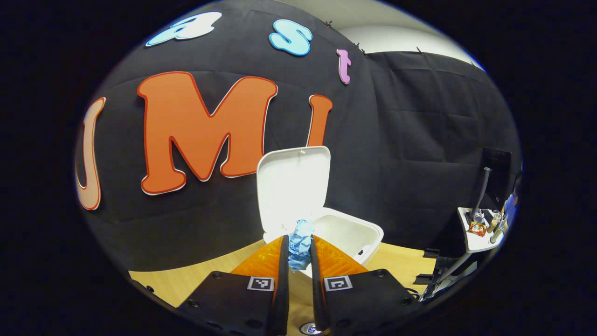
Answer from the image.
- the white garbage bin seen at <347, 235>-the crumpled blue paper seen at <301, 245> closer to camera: the crumpled blue paper
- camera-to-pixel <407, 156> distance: 85 centimeters
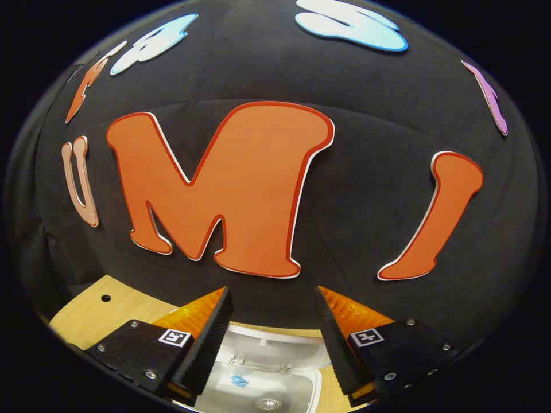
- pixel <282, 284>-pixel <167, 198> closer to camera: pixel <167, 198>
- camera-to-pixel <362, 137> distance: 18 centimeters
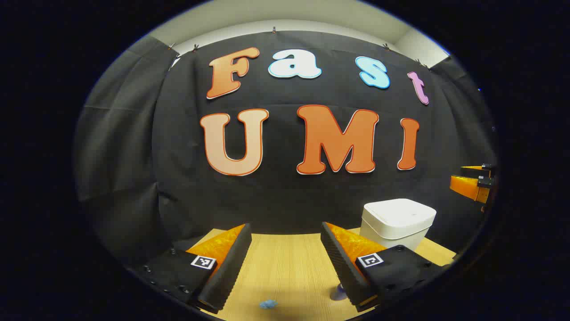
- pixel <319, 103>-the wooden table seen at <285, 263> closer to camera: the wooden table seen at <285, 263>
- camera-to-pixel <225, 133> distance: 60 centimeters
